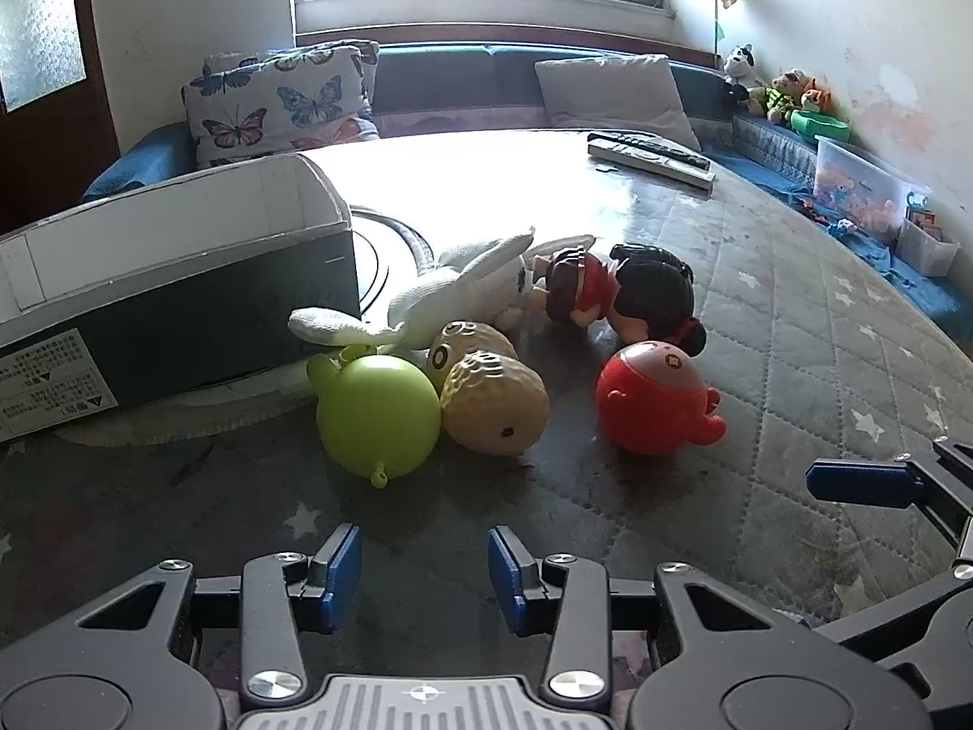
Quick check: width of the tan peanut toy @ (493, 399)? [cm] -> I'd say 4.5 cm.
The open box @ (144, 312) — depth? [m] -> 0.219 m from the camera.
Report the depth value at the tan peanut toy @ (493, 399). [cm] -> The depth is 20.0 cm.
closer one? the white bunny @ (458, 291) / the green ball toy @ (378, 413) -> The closer one is the green ball toy.
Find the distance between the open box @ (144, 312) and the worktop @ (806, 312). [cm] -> It's about 43.2 cm.
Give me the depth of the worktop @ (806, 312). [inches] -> The depth is 12.2 in.
